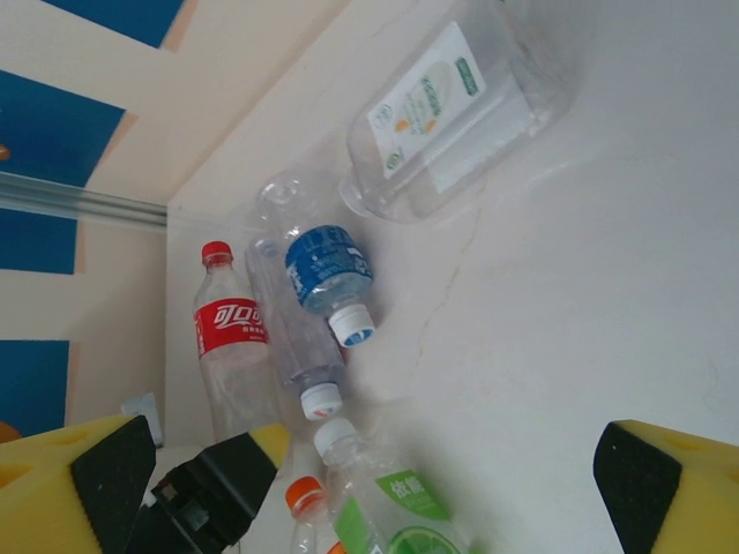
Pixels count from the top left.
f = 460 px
### If each object's y is its pixel distance from the top edge of the image, which is farther from zero, the orange cap located at (304,487) or the blue-labelled bottle located at (329,274)?
the orange cap

### If a horizontal line swept up the image from its bottom edge, which would it touch first, the blue-labelled bottle located at (329,274) or the orange cap located at (304,487)?
the orange cap

### When listing objects in order starting from the image's right edge, does the orange cap located at (304,487) come before or after the gripper?
after

